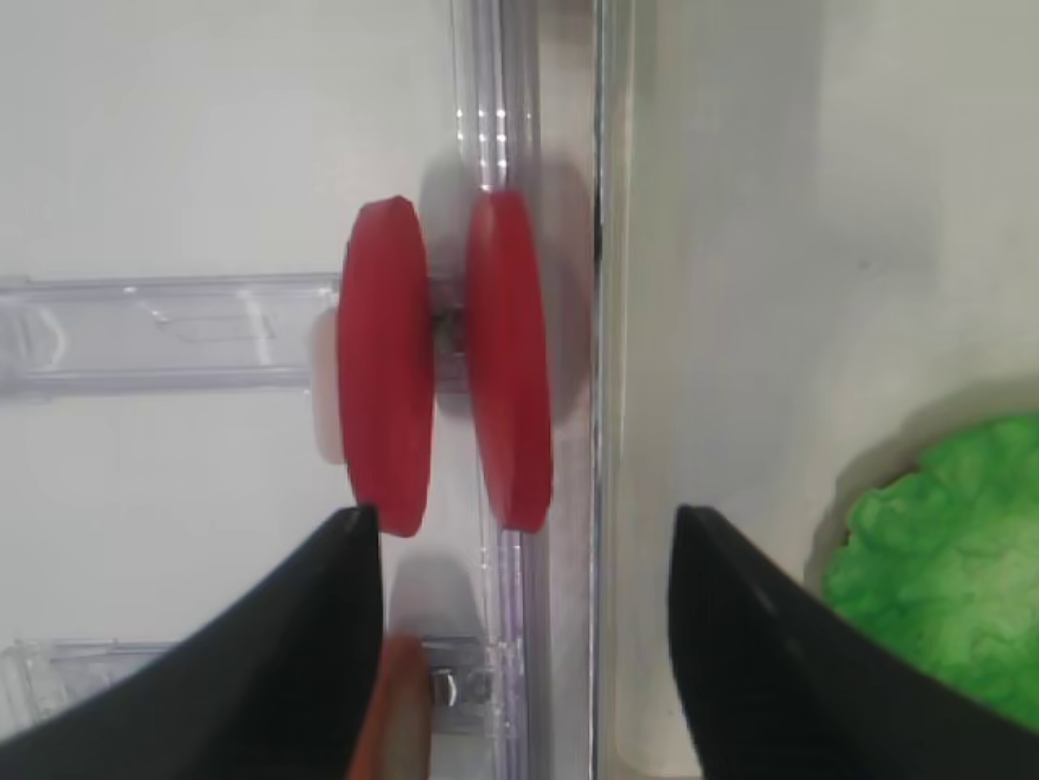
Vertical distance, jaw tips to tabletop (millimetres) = 122
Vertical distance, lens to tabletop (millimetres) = 229
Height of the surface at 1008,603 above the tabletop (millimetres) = 19
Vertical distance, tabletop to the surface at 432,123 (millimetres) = 0
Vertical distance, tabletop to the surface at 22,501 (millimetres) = 0
